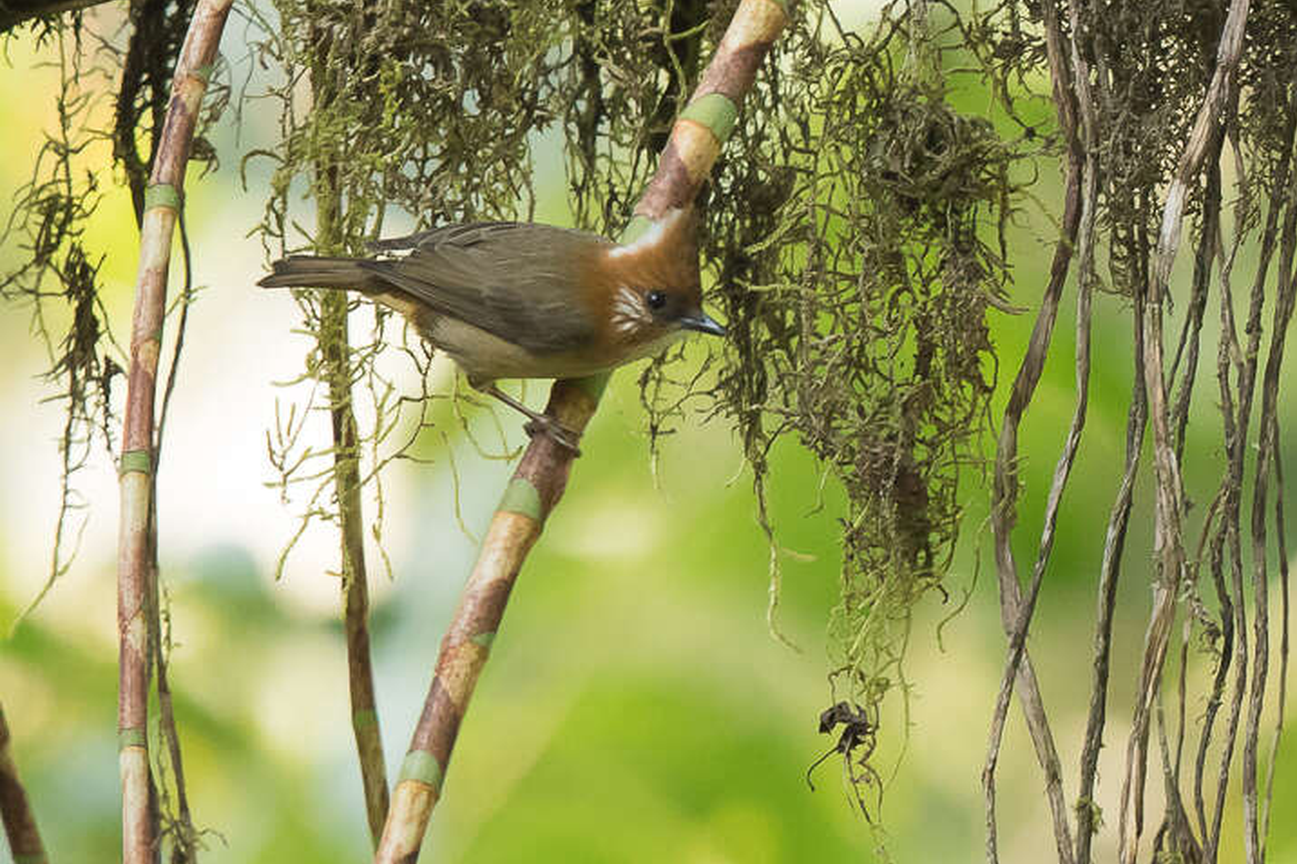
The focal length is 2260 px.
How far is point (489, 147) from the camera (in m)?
0.676
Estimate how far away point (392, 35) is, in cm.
63.7
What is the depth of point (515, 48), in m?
0.653
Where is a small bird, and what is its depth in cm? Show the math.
Position in the image: (526, 294)
Opposite edges: (261, 283), (721, 326)
Size in the image = √((721 - 261)² + (326 - 283)²) = 462 px
Real size ≈ 12.5 cm
Distance = focal length · real size / size in the image = 2260 · 12.5 / 462 = 61.1 cm
